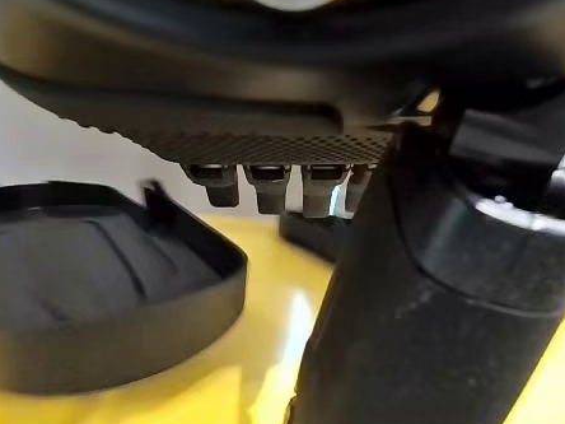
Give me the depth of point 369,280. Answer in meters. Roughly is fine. 0.06 m.
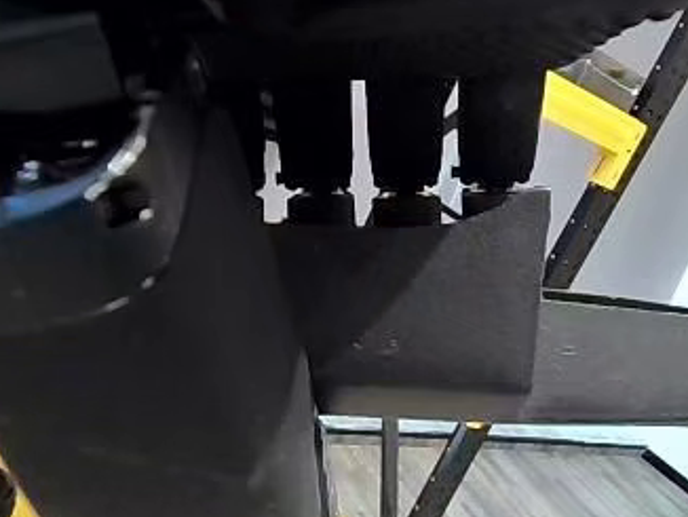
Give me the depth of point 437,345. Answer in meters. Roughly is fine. 0.09 m.
